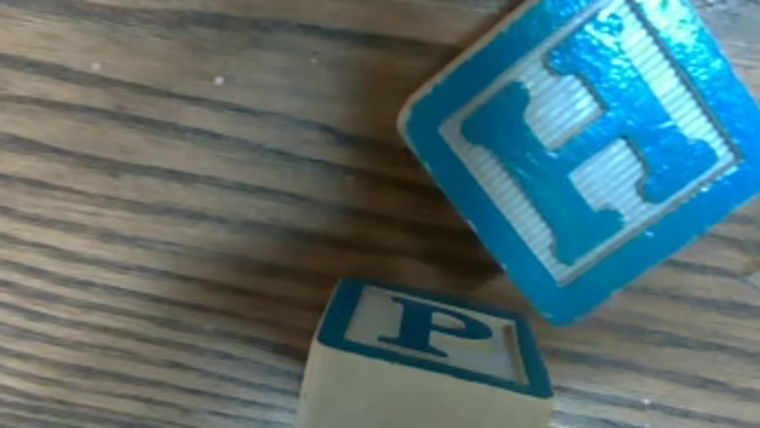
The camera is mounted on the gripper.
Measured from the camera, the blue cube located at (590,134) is 7.4 centimeters away.
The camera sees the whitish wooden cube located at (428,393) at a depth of 8.4 centimeters.
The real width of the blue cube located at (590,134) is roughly 3.0 centimeters.
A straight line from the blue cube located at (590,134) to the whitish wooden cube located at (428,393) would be 3.4 centimeters long.
